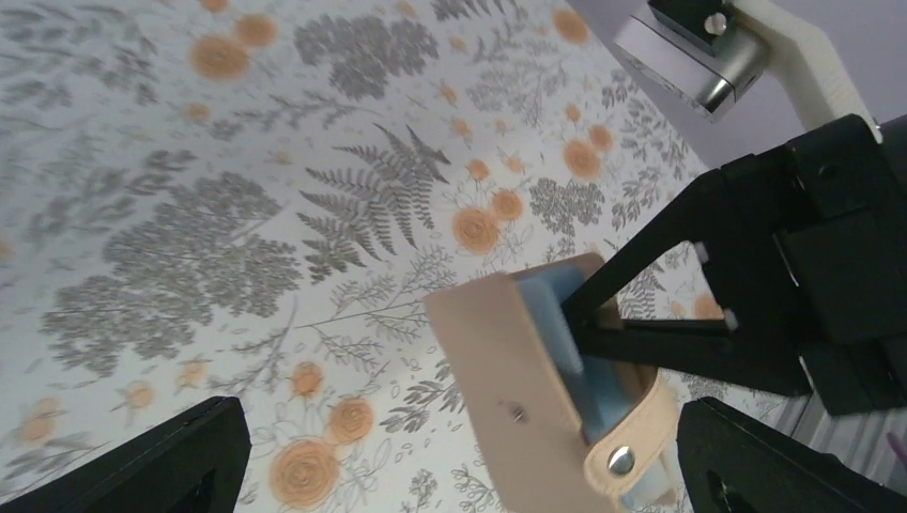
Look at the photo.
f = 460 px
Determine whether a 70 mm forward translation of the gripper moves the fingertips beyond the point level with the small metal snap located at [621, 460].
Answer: yes
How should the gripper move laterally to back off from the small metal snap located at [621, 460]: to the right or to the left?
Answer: left
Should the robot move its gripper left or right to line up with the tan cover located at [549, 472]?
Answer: right
